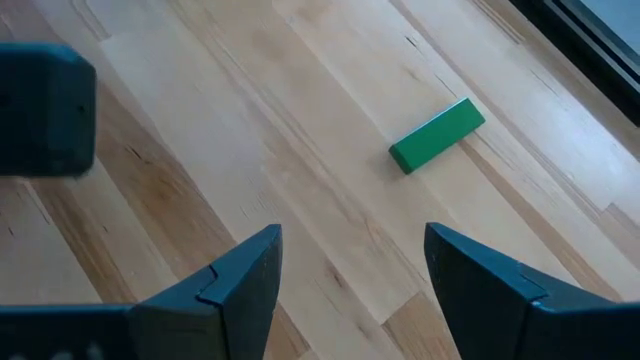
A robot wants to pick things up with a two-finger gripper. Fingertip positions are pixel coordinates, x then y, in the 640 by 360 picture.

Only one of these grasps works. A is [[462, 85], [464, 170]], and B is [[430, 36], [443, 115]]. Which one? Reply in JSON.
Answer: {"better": "A", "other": "finger_hits_object"}

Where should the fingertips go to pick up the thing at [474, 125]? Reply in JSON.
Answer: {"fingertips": [[416, 113], [453, 161]]}

